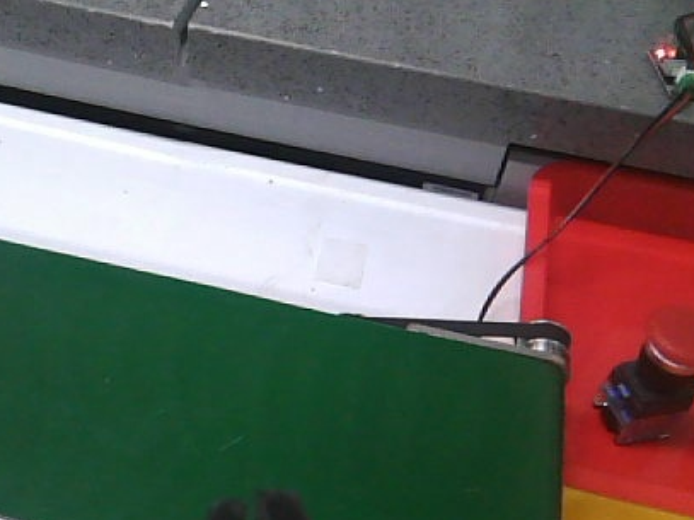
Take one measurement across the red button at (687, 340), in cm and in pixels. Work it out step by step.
Actual size ≈ 3.4 cm
Endpoints: (687, 307), (687, 374)
Size in pixels = 374 − 307 = 67 px
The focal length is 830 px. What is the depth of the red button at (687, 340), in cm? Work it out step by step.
Distance from the camera = focal length × actual size / size in pixels = 830 × 3.4 / 67 = 42.1 cm
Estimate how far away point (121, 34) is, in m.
0.545
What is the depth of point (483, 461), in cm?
36.4
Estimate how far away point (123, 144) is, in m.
0.597
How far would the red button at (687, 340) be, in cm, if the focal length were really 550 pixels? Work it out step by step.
Distance from the camera = focal length × actual size / size in pixels = 550 × 3.4 / 67 = 27.9 cm
